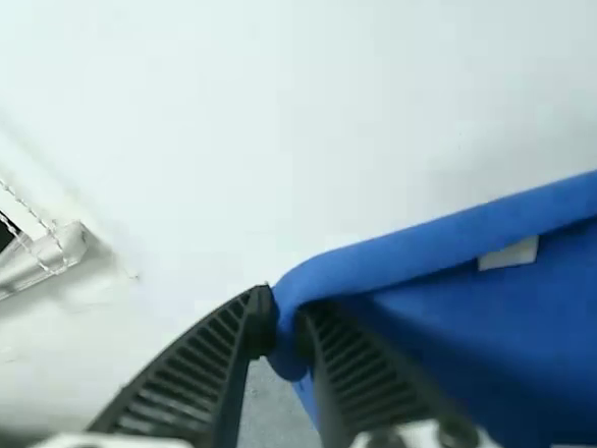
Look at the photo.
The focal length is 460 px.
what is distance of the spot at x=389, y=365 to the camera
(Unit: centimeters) 9.8 cm
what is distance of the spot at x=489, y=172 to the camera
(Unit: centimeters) 45.0 cm
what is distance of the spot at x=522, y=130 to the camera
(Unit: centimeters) 42.1 cm
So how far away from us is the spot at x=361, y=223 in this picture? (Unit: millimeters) 487 mm
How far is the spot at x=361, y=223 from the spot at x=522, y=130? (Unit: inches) 6.9 in
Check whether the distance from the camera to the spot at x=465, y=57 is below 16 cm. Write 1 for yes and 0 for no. 0
